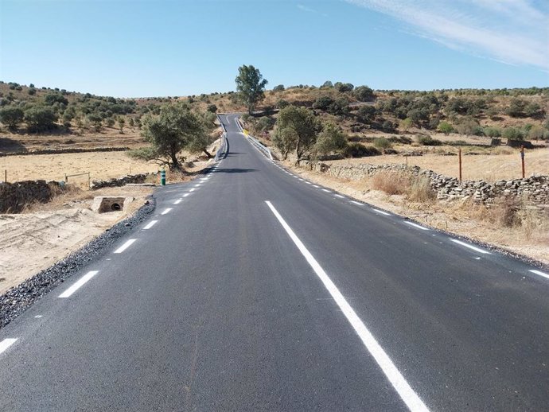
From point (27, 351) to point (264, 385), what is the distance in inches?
93.6

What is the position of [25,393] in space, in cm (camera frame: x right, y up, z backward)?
(-196, -148, -334)

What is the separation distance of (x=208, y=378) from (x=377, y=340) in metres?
1.71

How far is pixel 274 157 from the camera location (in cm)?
5078

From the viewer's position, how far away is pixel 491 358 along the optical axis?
380cm

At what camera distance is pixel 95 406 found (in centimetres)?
318

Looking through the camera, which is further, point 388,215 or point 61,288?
point 388,215

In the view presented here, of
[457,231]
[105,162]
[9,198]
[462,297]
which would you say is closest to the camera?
[462,297]

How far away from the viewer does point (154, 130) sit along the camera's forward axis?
105 ft

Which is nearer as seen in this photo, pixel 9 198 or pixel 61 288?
pixel 61 288

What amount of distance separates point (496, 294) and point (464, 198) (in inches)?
339

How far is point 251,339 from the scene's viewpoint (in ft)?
13.8

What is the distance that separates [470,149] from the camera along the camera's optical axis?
2210 inches

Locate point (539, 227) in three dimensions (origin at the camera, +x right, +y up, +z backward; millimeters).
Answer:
(5816, -464, -9320)

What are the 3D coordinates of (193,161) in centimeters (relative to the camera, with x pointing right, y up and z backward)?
(-964, 536, -5059)

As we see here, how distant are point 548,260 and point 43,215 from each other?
13727mm

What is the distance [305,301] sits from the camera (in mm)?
5230

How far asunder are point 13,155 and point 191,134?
35793 mm

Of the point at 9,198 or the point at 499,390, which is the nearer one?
the point at 499,390

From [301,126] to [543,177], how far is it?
3186 cm

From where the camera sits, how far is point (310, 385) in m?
3.38

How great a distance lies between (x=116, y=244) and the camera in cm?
870

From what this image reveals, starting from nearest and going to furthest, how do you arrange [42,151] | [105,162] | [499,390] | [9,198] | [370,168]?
[499,390], [9,198], [370,168], [105,162], [42,151]
